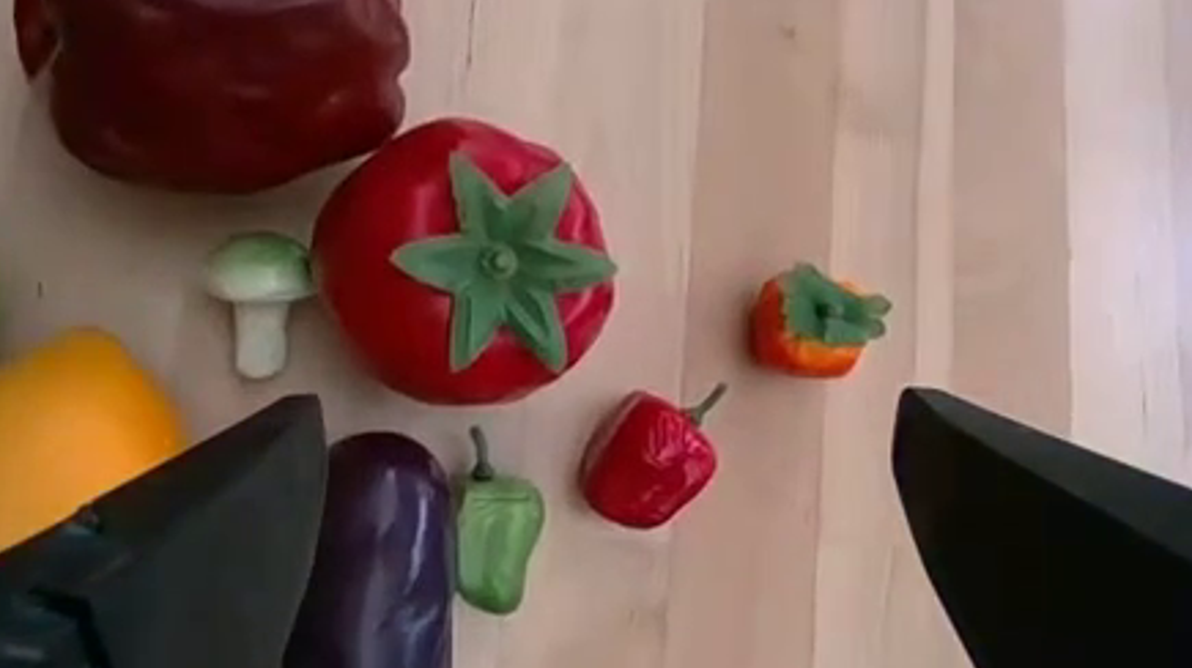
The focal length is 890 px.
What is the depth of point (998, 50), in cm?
31.4
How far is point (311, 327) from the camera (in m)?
0.238
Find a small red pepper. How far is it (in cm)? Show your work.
Location: (650, 458)
Opposite edges: (582, 457), (716, 457)
Size in pixels = 716 - 582 = 134 px
Physical size ≈ 3.6 cm
Depth = focal length * physical size / size in pixels = 890 * 3.6 / 134 = 23.9 cm
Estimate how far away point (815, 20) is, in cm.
29.6
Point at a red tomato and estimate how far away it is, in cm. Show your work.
Location: (464, 258)
Opposite edges: (373, 156), (559, 373)
Size in pixels = sqrt((559 - 373)^2 + (373 - 156)^2) = 286 px
Physical size ≈ 6.3 cm
Depth = focal length * physical size / size in pixels = 890 * 6.3 / 286 = 19.6 cm
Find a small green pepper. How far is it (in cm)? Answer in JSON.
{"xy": [494, 540], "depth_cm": 21.7}
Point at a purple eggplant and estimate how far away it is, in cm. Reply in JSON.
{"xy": [368, 611], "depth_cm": 18.9}
